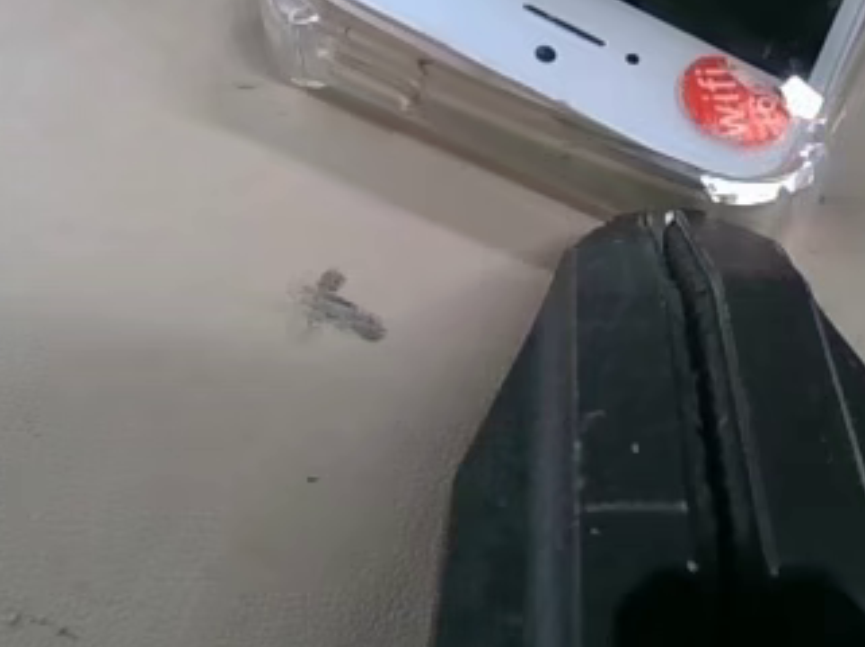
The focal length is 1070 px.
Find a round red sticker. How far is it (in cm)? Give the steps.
Location: (737, 101)
Edge pixels: (682, 74), (780, 140)
Apparent span = sqrt((780 - 682)^2 + (140 - 74)^2) = 118 px
True span: about 1.2 cm
Depth = focal length * true span / apparent span = 1070 * 1.2 / 118 = 10.9 cm
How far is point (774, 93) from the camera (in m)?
0.109
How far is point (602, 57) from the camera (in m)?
0.107
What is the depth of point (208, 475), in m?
0.085
